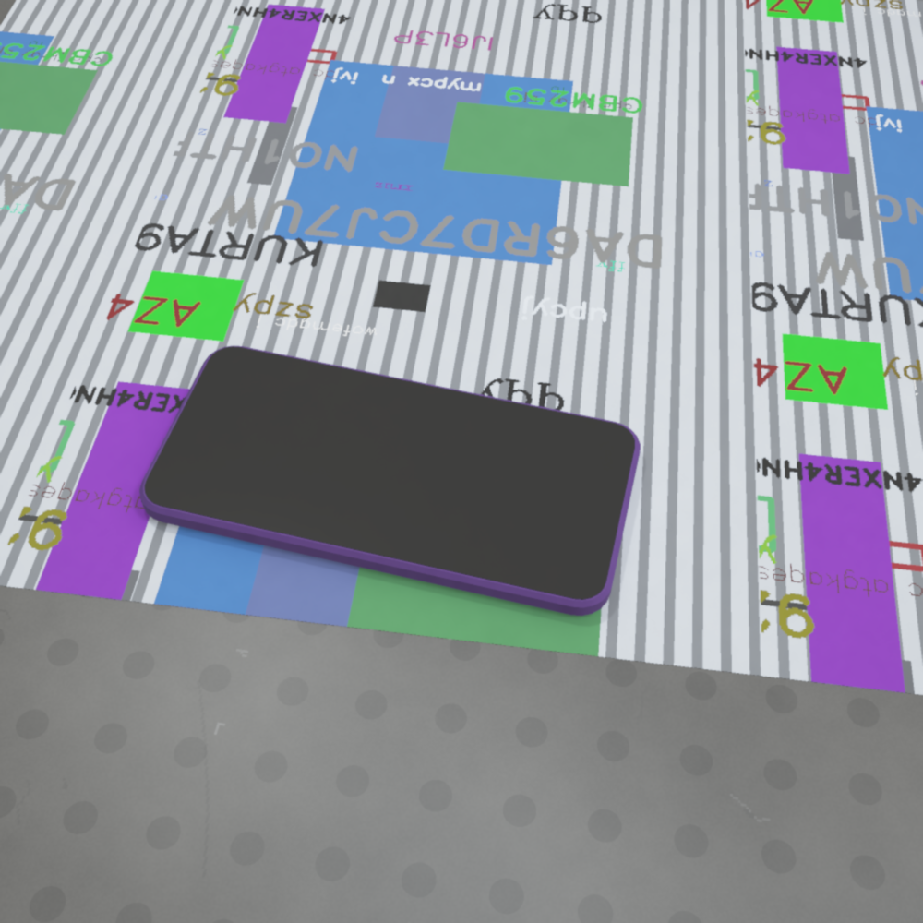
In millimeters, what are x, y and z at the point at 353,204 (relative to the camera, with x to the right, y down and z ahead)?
(-45, -107, 496)

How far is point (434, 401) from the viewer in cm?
42.2

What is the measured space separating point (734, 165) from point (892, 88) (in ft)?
0.32

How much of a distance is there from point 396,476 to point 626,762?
4.73 inches

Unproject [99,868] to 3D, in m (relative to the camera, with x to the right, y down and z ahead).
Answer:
(-0.100, 0.112, 0.330)

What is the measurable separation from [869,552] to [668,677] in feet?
0.28

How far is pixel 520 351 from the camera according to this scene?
44.8 cm

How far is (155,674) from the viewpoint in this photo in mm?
366

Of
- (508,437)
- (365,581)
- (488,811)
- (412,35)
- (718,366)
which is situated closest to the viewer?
(488,811)

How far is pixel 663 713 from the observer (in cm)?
36.0

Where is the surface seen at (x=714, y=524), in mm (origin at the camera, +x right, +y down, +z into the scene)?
(85, 21, 401)

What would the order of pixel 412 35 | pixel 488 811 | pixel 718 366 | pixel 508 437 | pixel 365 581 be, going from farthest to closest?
pixel 412 35 > pixel 718 366 > pixel 508 437 > pixel 365 581 > pixel 488 811

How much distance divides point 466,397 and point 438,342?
0.04 m

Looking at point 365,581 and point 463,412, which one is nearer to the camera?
point 365,581

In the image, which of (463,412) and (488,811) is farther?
(463,412)

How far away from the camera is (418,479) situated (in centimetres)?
40.1

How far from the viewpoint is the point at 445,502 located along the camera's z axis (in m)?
0.40

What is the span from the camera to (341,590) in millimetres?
384

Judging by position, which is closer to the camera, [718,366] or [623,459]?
[623,459]

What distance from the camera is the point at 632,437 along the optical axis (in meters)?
0.41

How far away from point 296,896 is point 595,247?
0.905ft

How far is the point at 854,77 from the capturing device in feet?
1.82

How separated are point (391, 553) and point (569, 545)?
5.7cm
